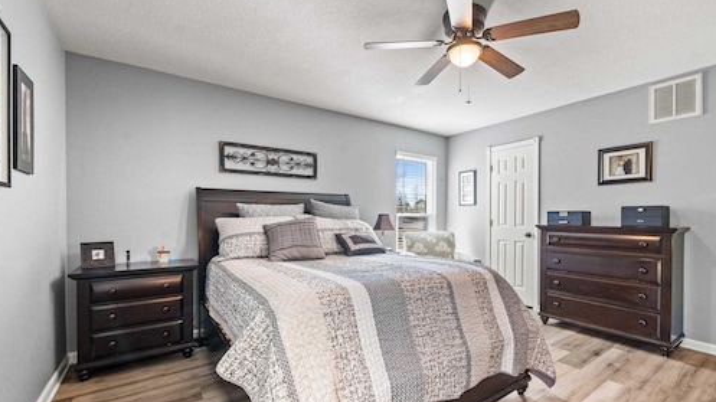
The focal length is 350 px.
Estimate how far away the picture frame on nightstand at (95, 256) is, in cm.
268.2
